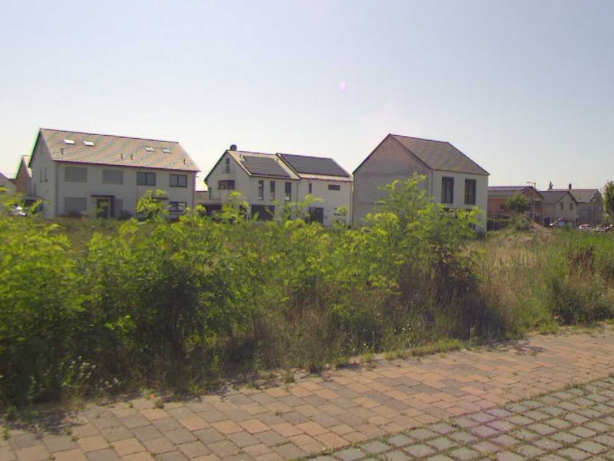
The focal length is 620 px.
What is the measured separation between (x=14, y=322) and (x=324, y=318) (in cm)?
291

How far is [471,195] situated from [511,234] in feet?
46.4

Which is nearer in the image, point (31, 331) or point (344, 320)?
point (31, 331)

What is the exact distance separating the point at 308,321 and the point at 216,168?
75982mm

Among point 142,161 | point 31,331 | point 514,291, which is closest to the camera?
point 31,331

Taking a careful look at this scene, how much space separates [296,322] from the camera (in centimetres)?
690

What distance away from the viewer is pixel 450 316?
700cm

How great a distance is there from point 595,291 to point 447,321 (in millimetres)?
3247

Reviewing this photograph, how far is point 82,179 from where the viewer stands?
64462 mm

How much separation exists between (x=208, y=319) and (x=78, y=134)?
224 feet

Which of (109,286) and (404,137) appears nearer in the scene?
(109,286)

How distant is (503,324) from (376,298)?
1.63m

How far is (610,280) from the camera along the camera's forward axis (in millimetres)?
9718

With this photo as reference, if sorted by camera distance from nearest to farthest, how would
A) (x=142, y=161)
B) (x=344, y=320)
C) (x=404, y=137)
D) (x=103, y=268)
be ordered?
(x=103, y=268) < (x=344, y=320) < (x=404, y=137) < (x=142, y=161)

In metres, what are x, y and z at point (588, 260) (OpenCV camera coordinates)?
(4.56, 0.46, 9.50)

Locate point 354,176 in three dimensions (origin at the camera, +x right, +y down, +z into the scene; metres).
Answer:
(5.17, -5.53, 65.49)

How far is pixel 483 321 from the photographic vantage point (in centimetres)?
723

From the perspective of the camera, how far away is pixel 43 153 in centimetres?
6697

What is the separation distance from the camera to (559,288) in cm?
848

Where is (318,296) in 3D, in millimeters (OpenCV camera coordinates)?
(160, 755, 7468)

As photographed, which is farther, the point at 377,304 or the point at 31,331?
the point at 377,304

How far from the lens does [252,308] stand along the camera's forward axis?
21.1 feet

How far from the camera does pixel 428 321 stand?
709 cm
